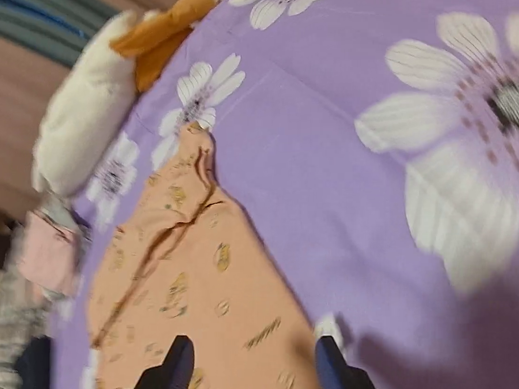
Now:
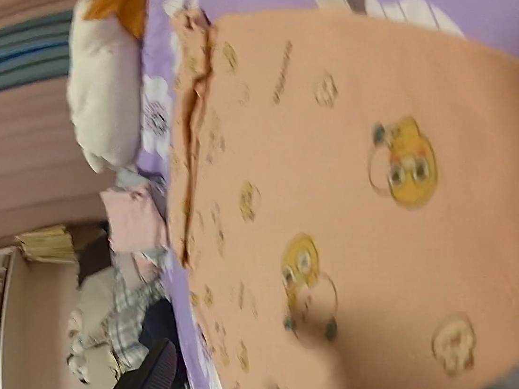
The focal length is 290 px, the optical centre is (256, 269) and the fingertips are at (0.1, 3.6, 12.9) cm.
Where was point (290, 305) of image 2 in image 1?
out of view
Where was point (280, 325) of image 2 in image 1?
out of view
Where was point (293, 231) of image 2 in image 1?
out of view
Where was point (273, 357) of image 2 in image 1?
out of view
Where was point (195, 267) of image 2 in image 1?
[109, 360]
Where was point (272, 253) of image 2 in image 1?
out of view
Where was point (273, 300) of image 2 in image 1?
out of view
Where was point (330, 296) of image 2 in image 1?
out of view
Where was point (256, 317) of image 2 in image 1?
out of view
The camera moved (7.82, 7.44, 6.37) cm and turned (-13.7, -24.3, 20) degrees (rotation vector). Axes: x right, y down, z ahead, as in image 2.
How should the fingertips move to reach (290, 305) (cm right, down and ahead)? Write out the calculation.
Match in image 1: out of view, so can't triangulate
Depth ~ 14.0 cm
Right of the camera = (x - centre x) * depth / focal length = (290 - 256) * 14.0 / 290 = 1.6 cm
Down from the camera = (y - centre y) * depth / focal length = (305 - 269) * 14.0 / 290 = 1.7 cm
From the fingertips = (right, down, depth) - fingertips = (1.6, 1.7, 14.0) - (0.1, 3.6, 12.9) = (1.5, -1.9, 1.1) cm
Would the fingertips close on that exact spot? no
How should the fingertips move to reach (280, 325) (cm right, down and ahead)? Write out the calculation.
Match in image 1: out of view, so can't triangulate
Depth ~ 15.4 cm
Right of the camera = (x - centre x) * depth / focal length = (280 - 256) * 15.4 / 290 = 1.3 cm
Down from the camera = (y - centre y) * depth / focal length = (325 - 269) * 15.4 / 290 = 3.0 cm
From the fingertips = (right, down, depth) - fingertips = (1.3, 3.0, 15.4) - (0.1, 3.6, 12.9) = (1.2, -0.6, 2.5) cm
Would the fingertips close on that exact spot? no
